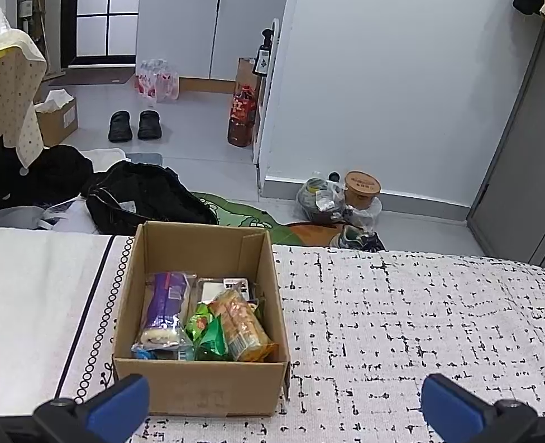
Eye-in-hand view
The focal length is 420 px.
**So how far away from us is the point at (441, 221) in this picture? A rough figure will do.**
It's roughly 1.72 metres from the lens.

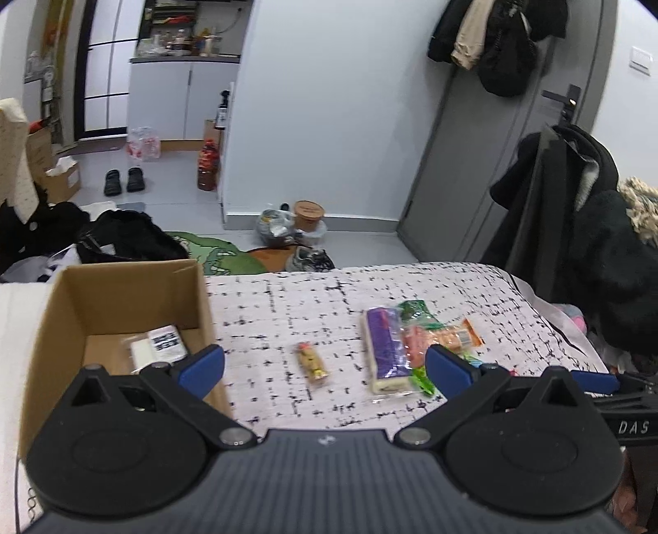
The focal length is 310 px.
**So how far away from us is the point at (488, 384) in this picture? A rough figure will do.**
It's roughly 0.08 metres from the lens.

